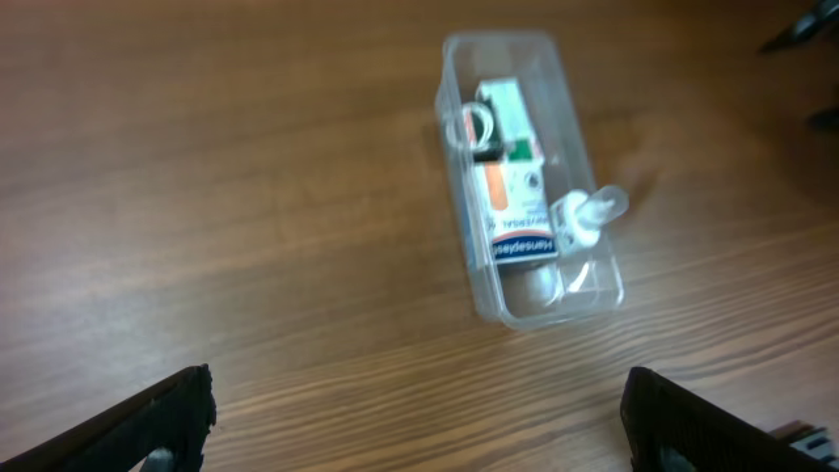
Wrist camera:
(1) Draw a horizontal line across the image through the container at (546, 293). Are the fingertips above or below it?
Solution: below
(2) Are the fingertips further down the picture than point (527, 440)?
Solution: no
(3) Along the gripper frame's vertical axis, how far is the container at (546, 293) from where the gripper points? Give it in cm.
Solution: 20.6 down
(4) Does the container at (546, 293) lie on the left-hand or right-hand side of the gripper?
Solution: right
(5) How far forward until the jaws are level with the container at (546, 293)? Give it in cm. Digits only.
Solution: 34.8
